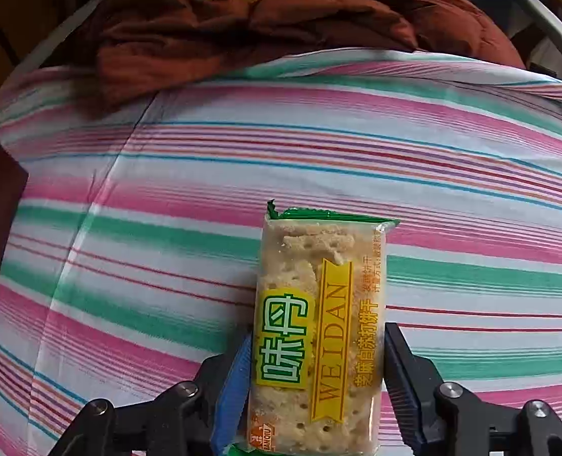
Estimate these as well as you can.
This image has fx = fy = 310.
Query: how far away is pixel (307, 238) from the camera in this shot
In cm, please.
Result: 11.9 centimetres.
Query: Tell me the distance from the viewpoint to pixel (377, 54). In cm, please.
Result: 20.4 centimetres.
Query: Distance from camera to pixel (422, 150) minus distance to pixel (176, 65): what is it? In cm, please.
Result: -3.3 centimetres.
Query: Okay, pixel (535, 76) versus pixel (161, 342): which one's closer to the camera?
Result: Pixel (161, 342).
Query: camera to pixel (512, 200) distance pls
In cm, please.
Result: 14.7 centimetres.
